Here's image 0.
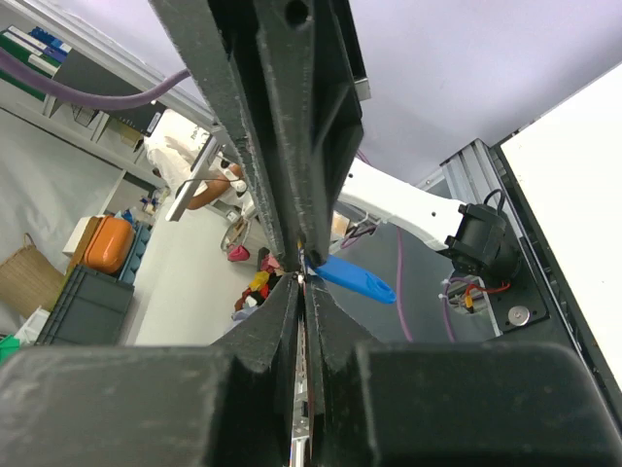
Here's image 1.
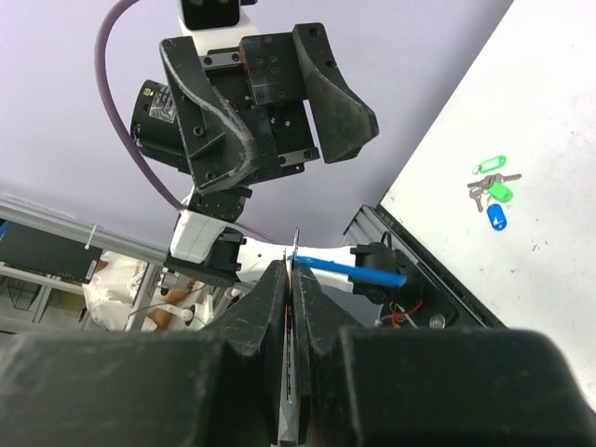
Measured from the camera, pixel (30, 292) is 103.1 inches away.
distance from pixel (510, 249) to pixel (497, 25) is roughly 18.9 inches
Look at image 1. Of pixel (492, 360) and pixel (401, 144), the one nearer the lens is pixel (492, 360).
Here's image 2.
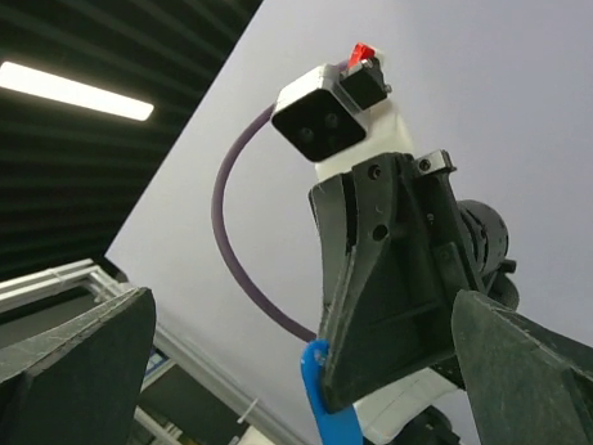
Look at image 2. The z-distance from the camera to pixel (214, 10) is 135.6 inches.
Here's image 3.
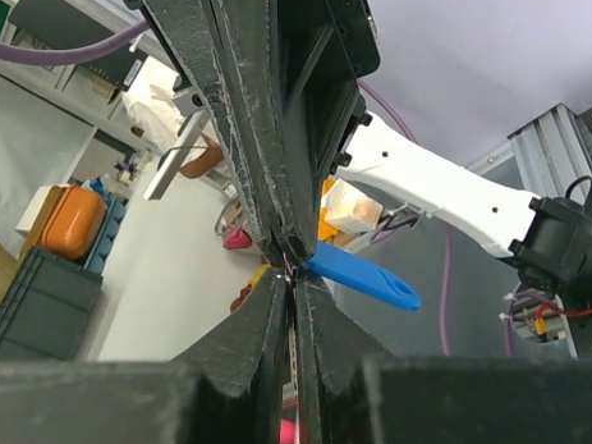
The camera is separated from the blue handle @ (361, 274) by 5.7 inches.
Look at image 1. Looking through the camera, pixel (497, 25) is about 28.5 inches away.
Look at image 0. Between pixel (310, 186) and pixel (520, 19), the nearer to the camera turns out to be pixel (310, 186).
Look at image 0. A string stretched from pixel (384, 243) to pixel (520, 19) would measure 18.4 inches.
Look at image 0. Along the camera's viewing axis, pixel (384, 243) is 33.3 inches out.
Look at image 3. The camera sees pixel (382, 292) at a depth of 5.7 inches.
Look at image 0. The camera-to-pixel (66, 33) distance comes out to 23.7 inches.
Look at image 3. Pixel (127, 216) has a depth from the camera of 104.3 inches.
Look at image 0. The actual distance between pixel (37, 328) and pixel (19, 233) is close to 30.6 inches.
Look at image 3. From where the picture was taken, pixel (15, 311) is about 78.0 inches away.
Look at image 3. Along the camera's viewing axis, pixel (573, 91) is 27.8 inches out.
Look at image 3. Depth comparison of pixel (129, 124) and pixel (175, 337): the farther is pixel (129, 124).
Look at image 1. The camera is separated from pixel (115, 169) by 28.1 inches.
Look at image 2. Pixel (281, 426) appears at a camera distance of 34.2 inches.
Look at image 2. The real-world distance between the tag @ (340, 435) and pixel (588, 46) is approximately 29.3 inches.
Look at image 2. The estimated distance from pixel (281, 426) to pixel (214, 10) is 124.9 inches.
